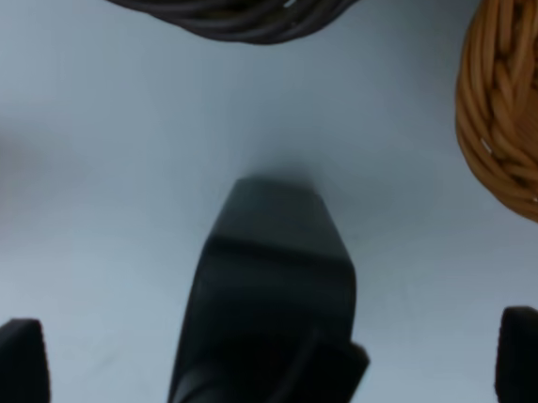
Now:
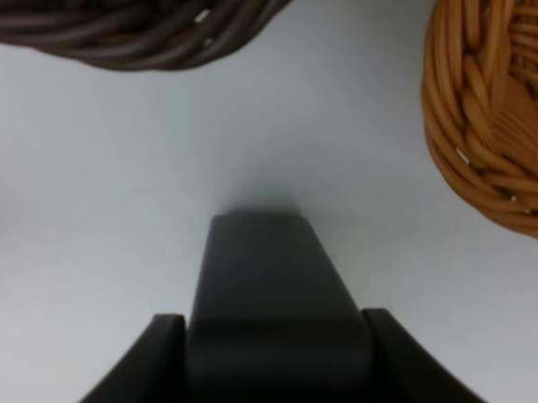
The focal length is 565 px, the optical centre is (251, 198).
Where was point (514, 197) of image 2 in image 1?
[527, 187]
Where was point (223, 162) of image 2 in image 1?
[249, 134]
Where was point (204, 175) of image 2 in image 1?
[230, 144]
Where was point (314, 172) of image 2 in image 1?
[334, 153]
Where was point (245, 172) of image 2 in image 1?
[269, 146]
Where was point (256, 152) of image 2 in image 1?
[281, 128]
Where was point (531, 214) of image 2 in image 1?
out of view
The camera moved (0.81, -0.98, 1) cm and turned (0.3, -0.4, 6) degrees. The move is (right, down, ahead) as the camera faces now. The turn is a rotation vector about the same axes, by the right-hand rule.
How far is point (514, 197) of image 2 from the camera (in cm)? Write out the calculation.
In image 1: (527, 187)
Lens distortion: small
With the camera's turn undone = (527, 187) rotated by (-0.3, 0.4, -6) degrees = (529, 161)
Shift in y = 161 − 197 = -36 px
Pixels from centre = 161 − 198 = -37 px
Depth = (focal length × move down − pixels from centre × move ahead) / shift = (565 × (-0.98) − (-37) × 1) / (-36) = (-553.7 − (-37)) / (-36) = -516.7 / (-36) = 14.4 cm
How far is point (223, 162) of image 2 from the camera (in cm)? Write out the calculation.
In image 1: (249, 134)
Lens distortion: small
With the camera's turn undone = (249, 134) rotated by (-0.3, 0.4, -6) degrees = (246, 137)
Shift in y = 137 − 162 = -25 px
Pixels from centre = 137 − 198 = -61 px
Depth = (focal length × move down − pixels from centre × move ahead) / shift = (565 × (-0.98) − (-61) × 1) / (-25) = (-553.7 − (-61)) / (-25) = -492.7 / (-25) = 19.7 cm
